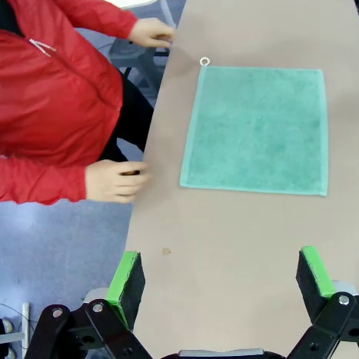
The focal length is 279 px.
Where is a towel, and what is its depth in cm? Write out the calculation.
Pixel: (261, 129)
Edge pixels: (188, 126), (328, 133)
Span in pixels = √((328 − 188)² + (133 − 126)²) = 140 px
Real span ≈ 34.4 cm
Distance = focal length × real span / span in pixels = 279 × 34.4 / 140 = 68.6 cm
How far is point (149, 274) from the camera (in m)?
0.589
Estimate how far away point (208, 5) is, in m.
0.829
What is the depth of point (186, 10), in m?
0.837
